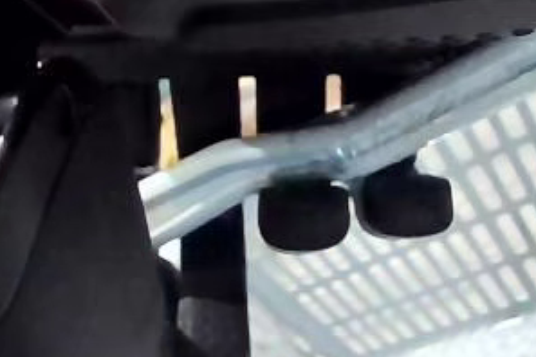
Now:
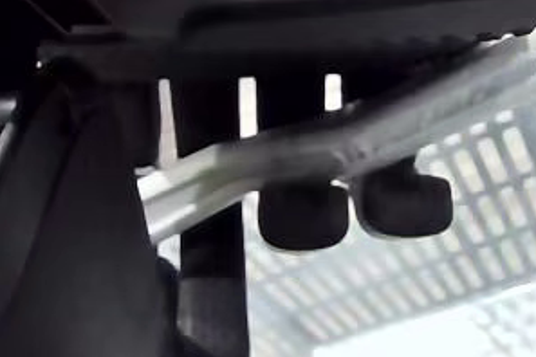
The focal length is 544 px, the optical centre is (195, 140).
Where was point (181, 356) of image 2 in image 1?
on the gripper
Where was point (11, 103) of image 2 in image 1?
on the gripper
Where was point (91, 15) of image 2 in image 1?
on the gripper
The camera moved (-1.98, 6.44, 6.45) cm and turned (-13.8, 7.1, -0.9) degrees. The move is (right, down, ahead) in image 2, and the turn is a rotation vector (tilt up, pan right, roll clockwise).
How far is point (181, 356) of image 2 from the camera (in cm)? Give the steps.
Match in image 1: it moves with the camera, so can't triangulate
Depth ≈ 11.1 cm
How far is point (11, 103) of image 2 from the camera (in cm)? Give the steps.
Match in image 1: it moves with the camera, so can't triangulate
Depth ≈ 5.8 cm
